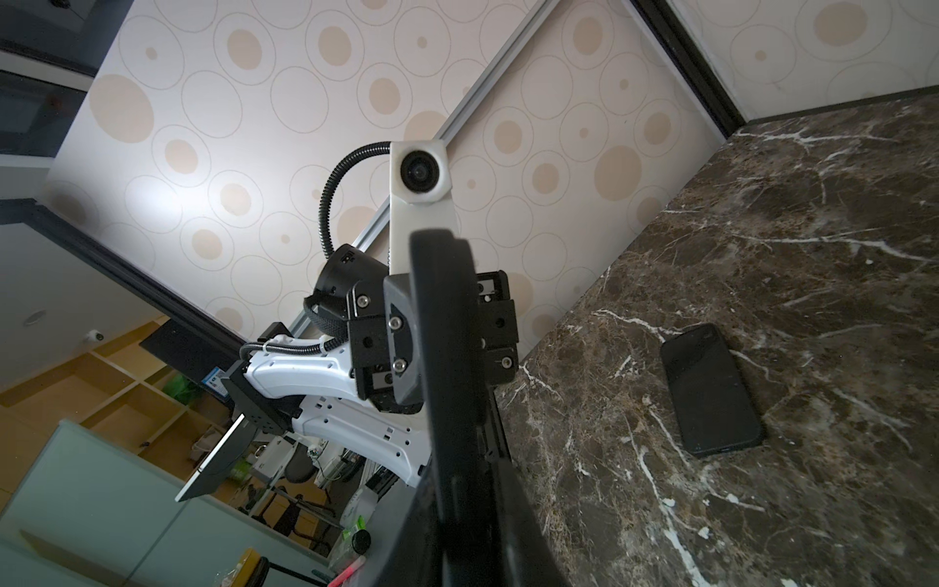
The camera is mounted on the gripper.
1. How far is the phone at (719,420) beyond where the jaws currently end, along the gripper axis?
7.3 inches.
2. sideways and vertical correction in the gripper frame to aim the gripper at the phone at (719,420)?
Right: 10.4 inches and down: 7.1 inches.
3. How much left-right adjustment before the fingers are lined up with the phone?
Right: 10.4 inches.
